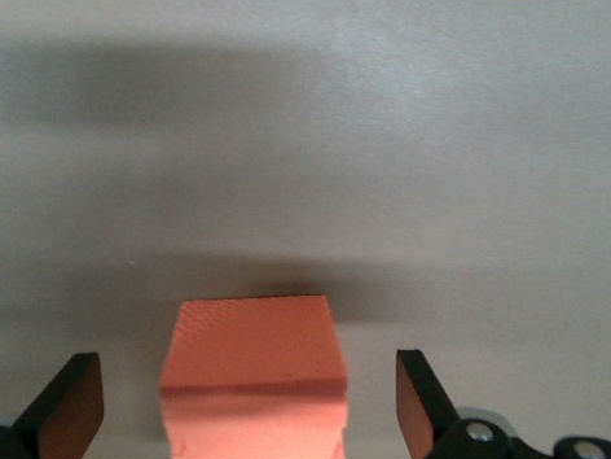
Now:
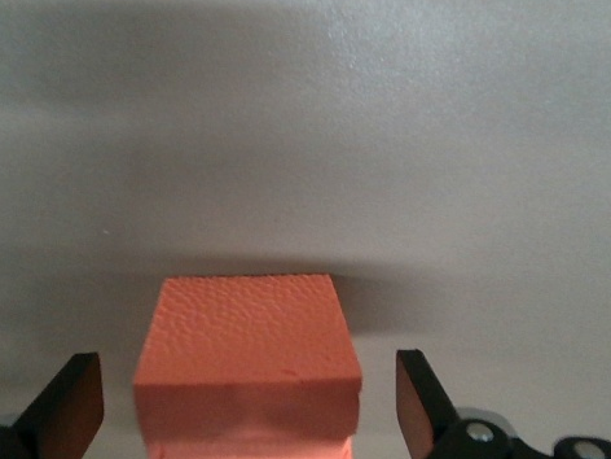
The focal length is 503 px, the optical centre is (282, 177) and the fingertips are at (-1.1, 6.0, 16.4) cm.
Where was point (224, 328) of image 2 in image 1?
[233, 341]
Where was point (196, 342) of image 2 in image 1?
[209, 353]
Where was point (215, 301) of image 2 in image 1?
[226, 319]
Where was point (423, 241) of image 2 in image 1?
[420, 246]
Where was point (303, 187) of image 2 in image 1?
[305, 200]
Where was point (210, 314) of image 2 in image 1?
[221, 330]
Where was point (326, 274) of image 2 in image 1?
[323, 291]
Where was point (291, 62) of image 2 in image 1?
[291, 94]
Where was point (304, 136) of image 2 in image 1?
[305, 157]
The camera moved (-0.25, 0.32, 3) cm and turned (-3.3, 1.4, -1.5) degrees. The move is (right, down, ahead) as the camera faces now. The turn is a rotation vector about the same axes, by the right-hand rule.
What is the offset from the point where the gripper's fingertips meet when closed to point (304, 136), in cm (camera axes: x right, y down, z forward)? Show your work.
In image 1: (305, 157)
Lens distortion: small
With the camera's turn undone = (305, 157) rotated by (3.3, -1.4, 1.5) degrees = (294, 128)
Parallax in x = 294 - 304 = -10 px
Pixels from centre = 294 - 282 = 12 px
Depth = (focal length * move right - pixels from centre * move ahead) / parallax = (503 * (-0.25) - 12 * 3) / (-10) = (-125.75 - 36) / (-10) = -161.75 / (-10) = 16.2 cm
Right of the camera = (x - centre x) * depth / focal length = (304 - 282) * 16.2 / 503 = 0.7 cm
Down from the camera = (y - centre y) * depth / focal length = (136 - 177) * 16.2 / 503 = -1.3 cm
Offset = (right, down, depth) - fingertips = (0.7, -1.3, 16.2) - (-1.1, 6.0, 16.4) = (1.8, -7.3, -0.2) cm
Between the fingers? no
